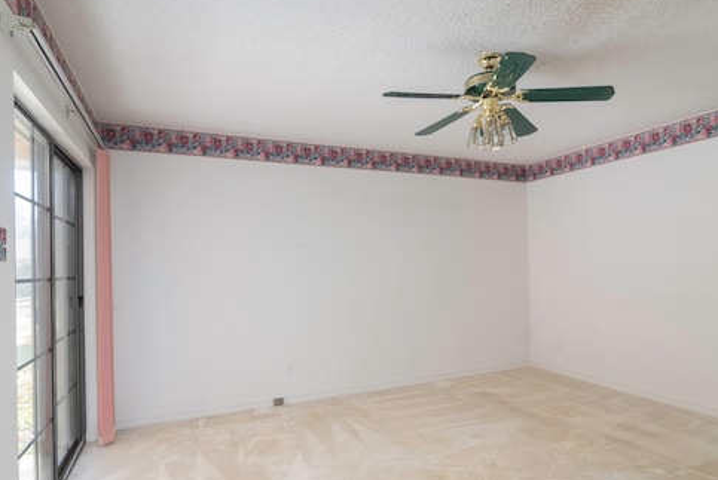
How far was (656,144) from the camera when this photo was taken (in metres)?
4.02

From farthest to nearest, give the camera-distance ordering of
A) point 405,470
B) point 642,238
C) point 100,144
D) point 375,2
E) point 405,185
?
point 405,185
point 642,238
point 100,144
point 405,470
point 375,2

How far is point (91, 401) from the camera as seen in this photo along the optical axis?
342 cm

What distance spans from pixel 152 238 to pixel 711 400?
492 centimetres

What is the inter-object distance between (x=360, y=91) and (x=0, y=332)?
2.38 meters

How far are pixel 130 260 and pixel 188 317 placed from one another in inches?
26.2

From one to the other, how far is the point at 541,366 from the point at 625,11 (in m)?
4.21

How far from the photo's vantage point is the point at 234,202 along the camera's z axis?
416 cm

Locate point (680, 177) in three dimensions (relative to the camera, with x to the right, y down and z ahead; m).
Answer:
(2.85, -0.55, 3.84)

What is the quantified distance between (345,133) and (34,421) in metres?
3.04

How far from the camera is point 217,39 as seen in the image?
2430 mm

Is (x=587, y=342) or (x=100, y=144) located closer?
(x=100, y=144)

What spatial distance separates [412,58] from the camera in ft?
8.60

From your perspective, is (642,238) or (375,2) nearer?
(375,2)

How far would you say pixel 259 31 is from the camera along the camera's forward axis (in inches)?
92.7

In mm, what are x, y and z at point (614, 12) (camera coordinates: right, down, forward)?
(1245, -1102, 2154)

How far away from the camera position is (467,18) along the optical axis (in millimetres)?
2206

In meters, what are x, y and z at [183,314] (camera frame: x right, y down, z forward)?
(-1.52, 0.66, 3.93)

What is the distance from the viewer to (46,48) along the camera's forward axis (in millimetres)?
1957

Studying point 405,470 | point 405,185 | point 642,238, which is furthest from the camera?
point 405,185

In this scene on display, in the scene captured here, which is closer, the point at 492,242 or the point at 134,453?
the point at 134,453

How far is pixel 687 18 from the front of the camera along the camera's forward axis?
220 centimetres

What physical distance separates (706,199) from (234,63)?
385 cm
